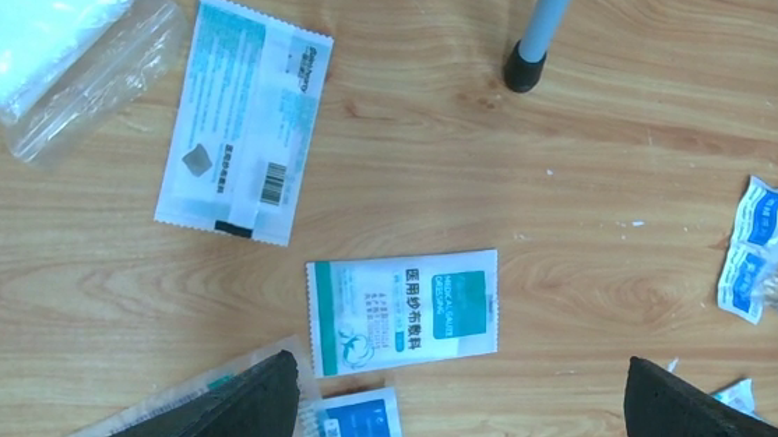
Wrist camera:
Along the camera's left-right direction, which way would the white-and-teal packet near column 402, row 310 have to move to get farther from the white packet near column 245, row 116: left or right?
Right
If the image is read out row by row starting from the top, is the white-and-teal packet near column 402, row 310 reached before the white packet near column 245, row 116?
No
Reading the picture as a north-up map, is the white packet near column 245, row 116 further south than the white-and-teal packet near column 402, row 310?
No
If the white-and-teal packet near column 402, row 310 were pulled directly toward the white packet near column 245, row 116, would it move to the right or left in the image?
Left
